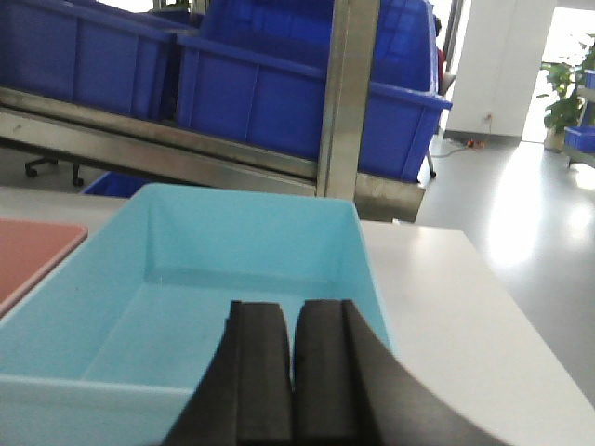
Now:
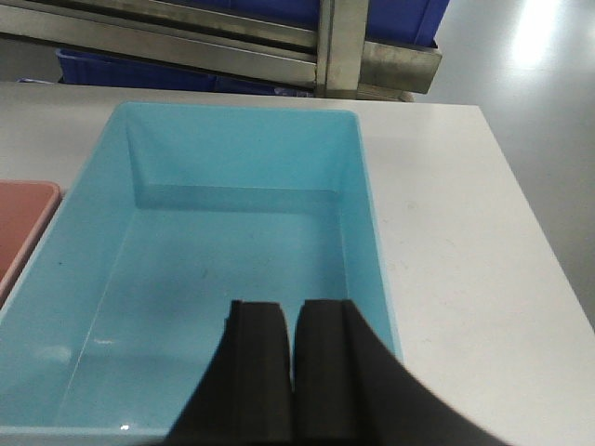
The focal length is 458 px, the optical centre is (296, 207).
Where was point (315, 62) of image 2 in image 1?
[315, 186]
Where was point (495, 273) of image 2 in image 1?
[490, 355]
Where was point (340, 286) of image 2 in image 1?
hidden
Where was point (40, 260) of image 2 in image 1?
[62, 277]
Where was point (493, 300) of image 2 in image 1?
[489, 377]
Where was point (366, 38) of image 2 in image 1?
[359, 171]
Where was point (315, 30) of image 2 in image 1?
[316, 160]
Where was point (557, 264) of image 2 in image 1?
[549, 350]
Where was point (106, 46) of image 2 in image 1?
[135, 165]
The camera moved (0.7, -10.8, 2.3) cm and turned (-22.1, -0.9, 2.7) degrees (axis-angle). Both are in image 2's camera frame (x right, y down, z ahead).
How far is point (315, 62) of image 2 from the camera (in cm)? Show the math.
Match in image 1: (315, 186)
Lens distortion: small
With the camera's turn undone = (315, 186) rotated by (22.1, 0.9, -2.7) degrees = (319, -5)
Shift in y = -5 - 62 = -67 px
Pixels from centre = -5 - 207 = -212 px
Depth = (focal length · move down - pixels from centre · move ahead) / shift = (458 · (-10.8) - (-212) · 2.3) / (-67) = (-4946.4 - (-487.6)) / (-67) = -4458.8 / (-67) = 66.5 cm
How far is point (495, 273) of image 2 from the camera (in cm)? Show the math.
Match in image 1: (490, 355)
Lens distortion: small
With the camera's turn undone = (490, 355) rotated by (22.1, 0.9, -2.7) degrees = (493, 165)
Shift in y = 165 - 273 = -108 px
Pixels from centre = 165 - 207 = -42 px
Depth = (focal length · move down - pixels from centre · move ahead) / shift = (458 · (-10.8) - (-42) · 2.3) / (-108) = (-4946.4 - (-96.6)) / (-108) = -4849.8 / (-108) = 44.9 cm
